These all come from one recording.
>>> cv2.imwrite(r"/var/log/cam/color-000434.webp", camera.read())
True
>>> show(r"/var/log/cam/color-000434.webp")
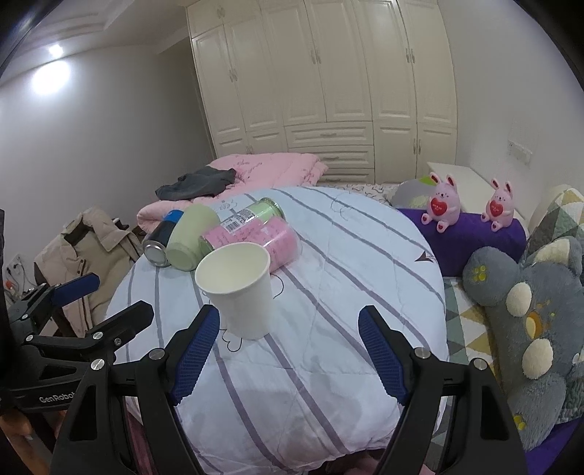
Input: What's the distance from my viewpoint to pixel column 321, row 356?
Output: Pixel column 321, row 356 sits about 201 millimetres away.
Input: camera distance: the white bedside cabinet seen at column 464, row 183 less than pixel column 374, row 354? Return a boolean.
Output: false
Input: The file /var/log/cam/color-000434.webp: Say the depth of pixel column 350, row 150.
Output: It's roughly 1805 millimetres from the lens.
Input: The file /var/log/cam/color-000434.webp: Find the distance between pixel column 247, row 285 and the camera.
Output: The depth is 178 millimetres.
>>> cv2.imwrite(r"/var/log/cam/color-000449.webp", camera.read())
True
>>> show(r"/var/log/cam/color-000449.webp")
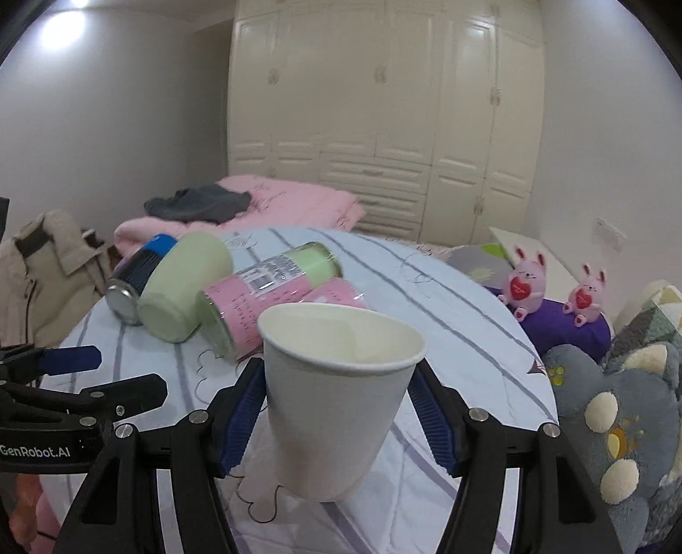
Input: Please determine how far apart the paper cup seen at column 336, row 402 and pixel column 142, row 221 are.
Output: They're about 1207 millimetres apart.
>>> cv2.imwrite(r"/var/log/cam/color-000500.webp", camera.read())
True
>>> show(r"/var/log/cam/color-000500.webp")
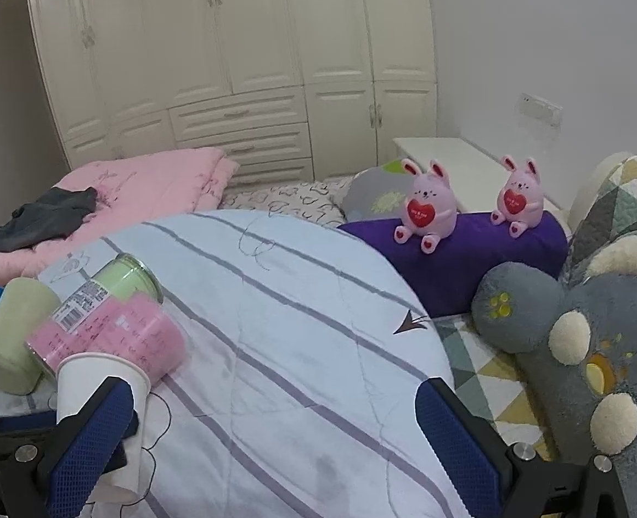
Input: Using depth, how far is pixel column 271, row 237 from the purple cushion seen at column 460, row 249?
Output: Roughly 400 millimetres in a straight line.
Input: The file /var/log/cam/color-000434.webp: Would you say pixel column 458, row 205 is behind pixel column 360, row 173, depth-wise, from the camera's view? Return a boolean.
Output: false
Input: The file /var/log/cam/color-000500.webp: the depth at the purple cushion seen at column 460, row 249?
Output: I'd say 623 millimetres.
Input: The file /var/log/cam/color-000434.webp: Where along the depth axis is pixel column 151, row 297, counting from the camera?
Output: About 302 millimetres.
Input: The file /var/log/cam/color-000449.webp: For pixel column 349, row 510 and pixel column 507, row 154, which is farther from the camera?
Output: That's pixel column 507, row 154.
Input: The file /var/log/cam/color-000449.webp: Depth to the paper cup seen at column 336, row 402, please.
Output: It's roughly 81 millimetres from the lens.
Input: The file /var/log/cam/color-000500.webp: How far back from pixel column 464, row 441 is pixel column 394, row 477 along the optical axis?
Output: Roughly 97 millimetres.
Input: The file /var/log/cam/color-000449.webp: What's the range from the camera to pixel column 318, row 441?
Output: 88 millimetres.
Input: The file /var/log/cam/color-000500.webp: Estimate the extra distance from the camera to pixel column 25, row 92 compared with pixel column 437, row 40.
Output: 451 millimetres more distance.
